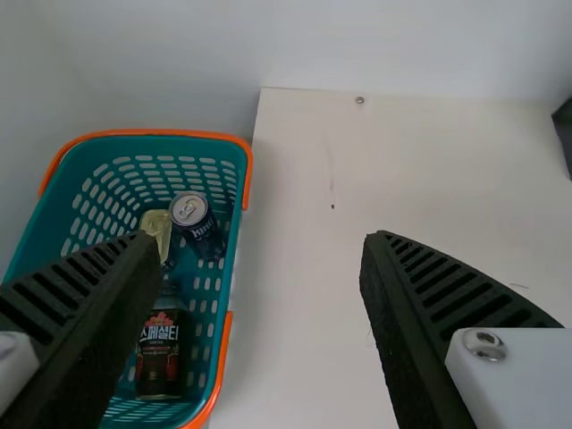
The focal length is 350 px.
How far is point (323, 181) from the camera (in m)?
0.514
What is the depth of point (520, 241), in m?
0.461
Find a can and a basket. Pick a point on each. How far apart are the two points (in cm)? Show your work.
Can: at (193, 219), depth ≈ 47.8 cm
Basket: at (105, 178), depth ≈ 54.5 cm
Gap across the image ≈ 16.8 cm
Depth gap = 54.5 - 47.8 = 6.7 cm
Distance = √(gap across the image² + depth gap²) = √(16.8² + 6.7²) = 18.1 cm
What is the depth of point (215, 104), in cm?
64.9
